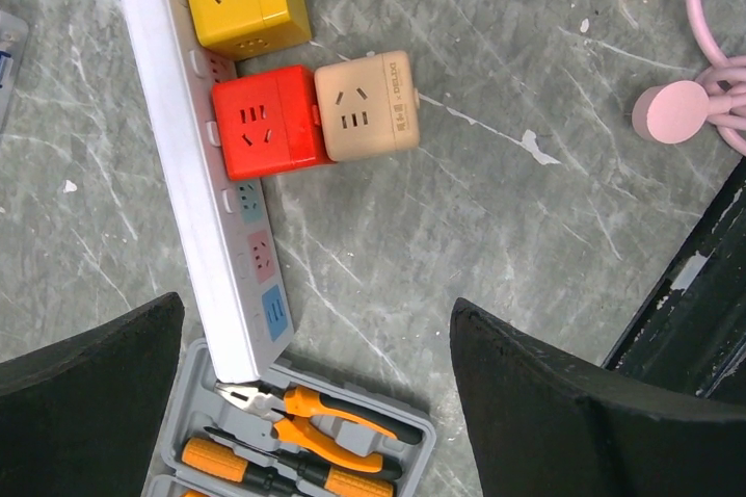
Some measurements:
Does the extended centerline of the gripper come within 2.8 cm of the yellow cube plug at (239,21)? Return a boolean. false
fingertips to the beige cube at (368,104) under 9 cm? Return a boolean. false
distance from camera to the white power strip at (181,155)? A rough figure will do. 26 cm
Find which of the grey tool tray at (311,437) and the red cube plug at (264,122) is closer to the robot's fingertips. the red cube plug
Along the gripper's forward direction, how far do the fingertips have left to the yellow cube plug at (239,21)? A rough figure will do. 19 cm
Is the white power strip at (181,155) within 5 cm of the gripper's line of approach? Return a boolean. false
